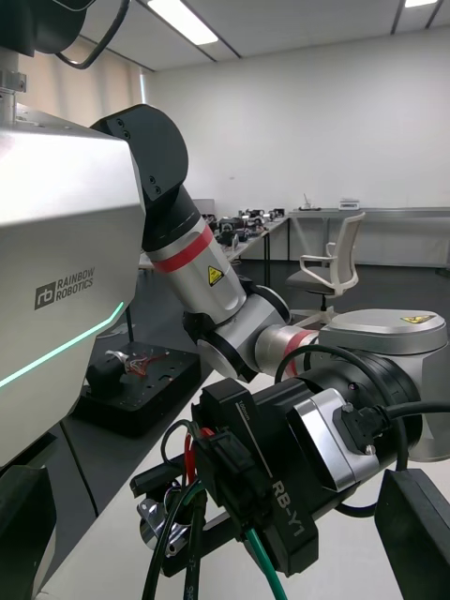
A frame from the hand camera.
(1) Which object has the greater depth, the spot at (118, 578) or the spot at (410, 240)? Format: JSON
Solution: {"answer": "spot at (410, 240)"}
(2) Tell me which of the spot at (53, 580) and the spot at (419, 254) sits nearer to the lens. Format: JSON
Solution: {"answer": "spot at (53, 580)"}
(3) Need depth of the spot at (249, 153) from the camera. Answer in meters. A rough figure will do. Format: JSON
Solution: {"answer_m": 5.0}
